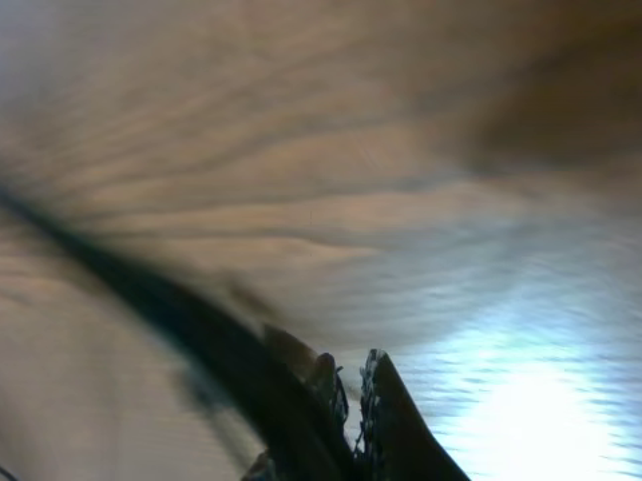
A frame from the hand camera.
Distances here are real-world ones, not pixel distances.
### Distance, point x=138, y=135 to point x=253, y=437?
16.2 cm

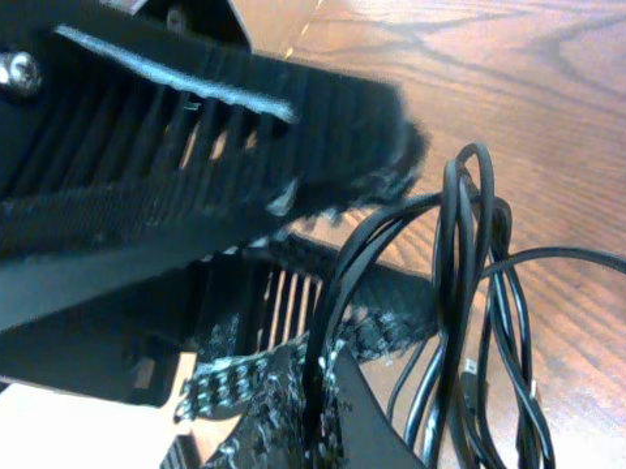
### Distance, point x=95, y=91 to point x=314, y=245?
8.5 cm

